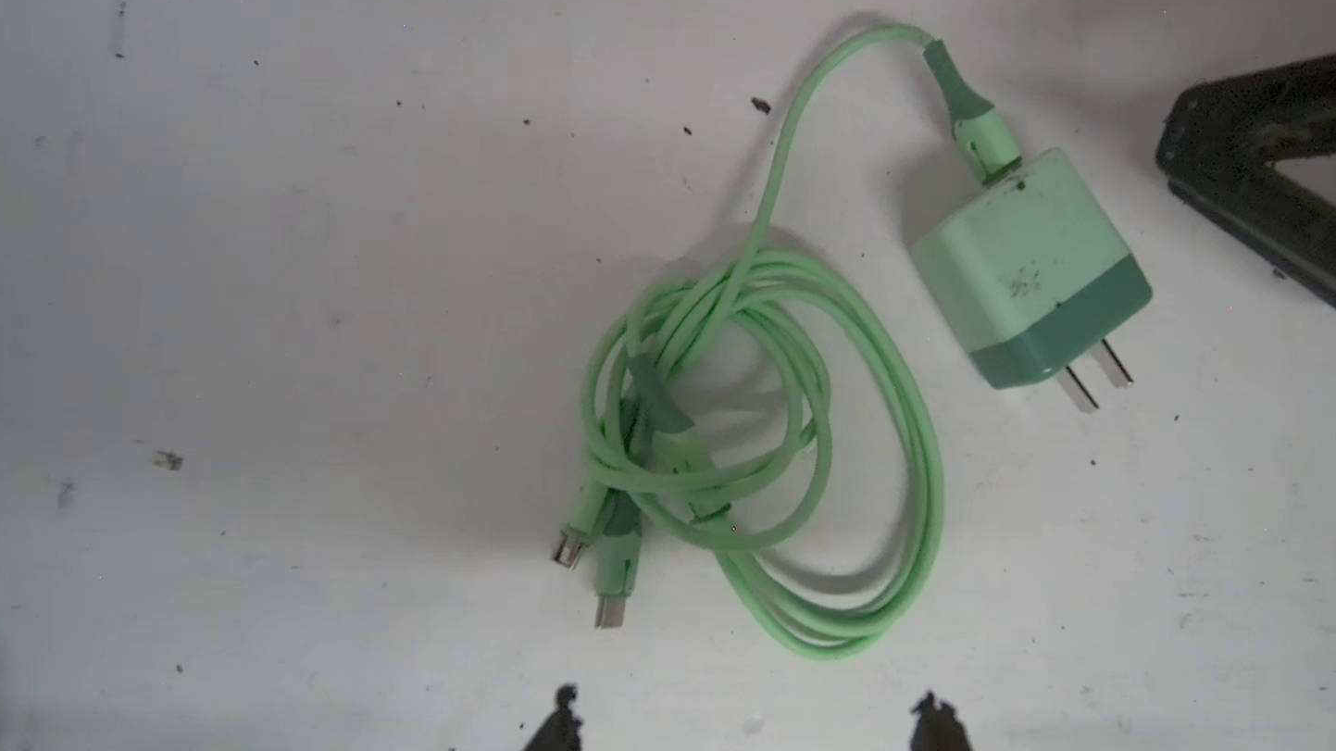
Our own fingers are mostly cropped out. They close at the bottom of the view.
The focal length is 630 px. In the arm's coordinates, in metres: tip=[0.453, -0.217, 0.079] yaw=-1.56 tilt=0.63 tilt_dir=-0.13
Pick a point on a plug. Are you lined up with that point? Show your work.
Plug: pixel (1031, 273)
Going straight down, the gripper lands at: (708, 640)
Error right in the picture ≈ 0.078 m
Error up in the picture ≈ 0.083 m
Picture right, in the arm's axes = (cos(yaw), sin(yaw)) = (cos(-1.56), sin(-1.56)) = (0.011, -1.000)
Picture up, in the arm's axes = (-sin(yaw), cos(yaw)) = (1.000, 0.011)
Move = error right × picture right + error up × picture up = 0.078 × (0.011, -1.000) + 0.083 × (1.000, 0.011) = (0.084, -0.077) m
Goal = tip + move = (0.453, -0.217) + (0.084, -0.077) = (0.537, -0.294) m
Distance to move = √(0.084² + (-0.077)²) = 0.114 m
Lined up (within 0.02 m)? 0.114 ≥ 0.02, so no
